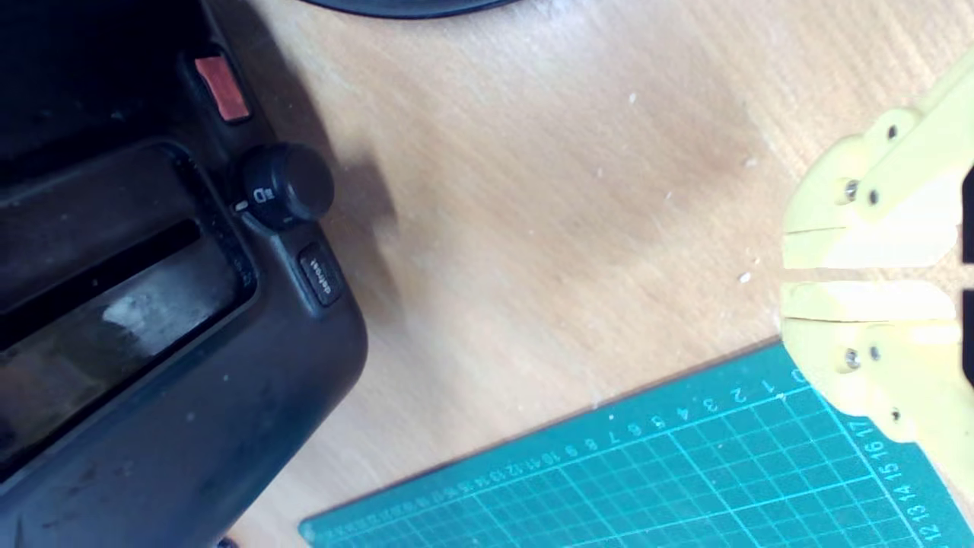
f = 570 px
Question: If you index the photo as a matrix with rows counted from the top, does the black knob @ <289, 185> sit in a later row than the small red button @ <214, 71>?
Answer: Yes.

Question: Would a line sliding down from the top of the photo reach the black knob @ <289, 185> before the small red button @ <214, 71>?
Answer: No.

